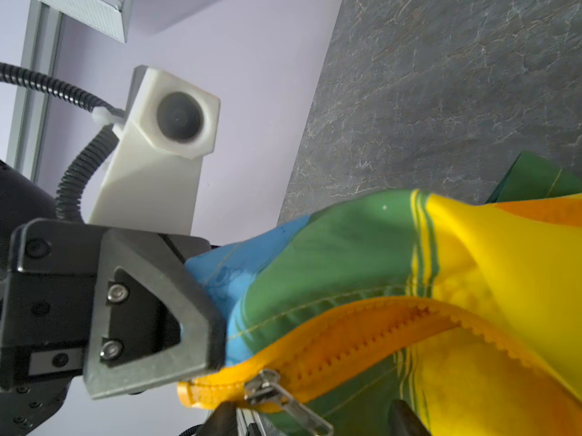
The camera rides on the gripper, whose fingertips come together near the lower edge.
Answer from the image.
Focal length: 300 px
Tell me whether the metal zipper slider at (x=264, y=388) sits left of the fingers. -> yes
